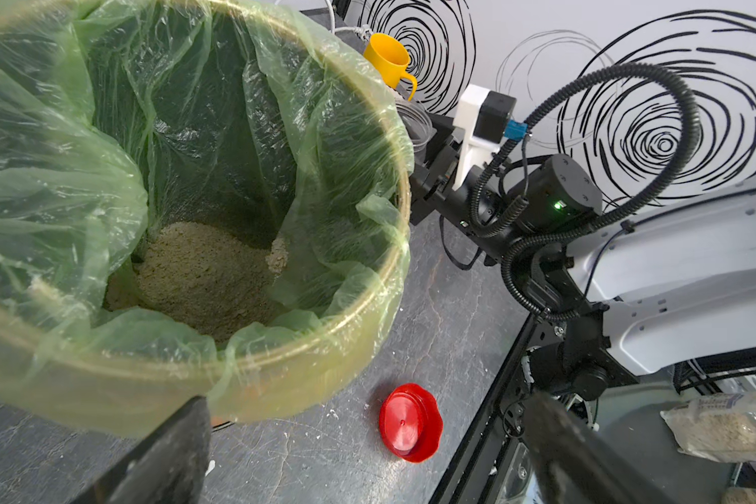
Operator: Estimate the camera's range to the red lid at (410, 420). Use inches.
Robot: 15.9in
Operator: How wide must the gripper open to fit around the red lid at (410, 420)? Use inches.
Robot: 2.9in
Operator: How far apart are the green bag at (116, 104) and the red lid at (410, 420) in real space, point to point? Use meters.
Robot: 0.411m
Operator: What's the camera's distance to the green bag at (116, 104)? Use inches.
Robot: 9.1in
